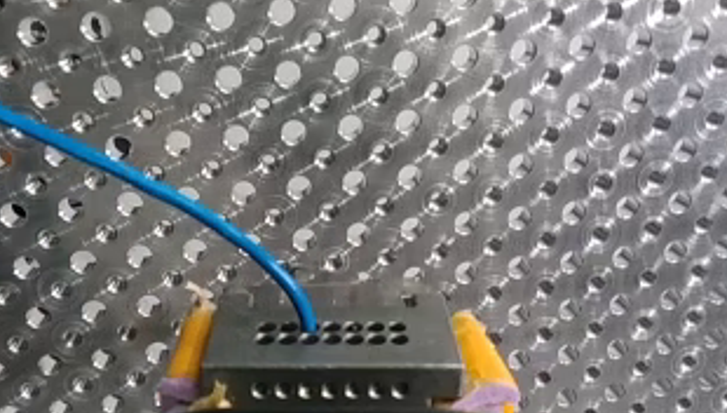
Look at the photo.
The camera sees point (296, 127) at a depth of 24.3 centimeters.
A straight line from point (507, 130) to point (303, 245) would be 8.3 centimeters long.
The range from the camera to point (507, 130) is 25.1 centimeters.
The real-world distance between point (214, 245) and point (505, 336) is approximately 11.8 centimeters.
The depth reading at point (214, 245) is 25.2 centimeters.
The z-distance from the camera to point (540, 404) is 28.9 centimeters.
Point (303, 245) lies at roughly 25.4 centimeters from the camera.
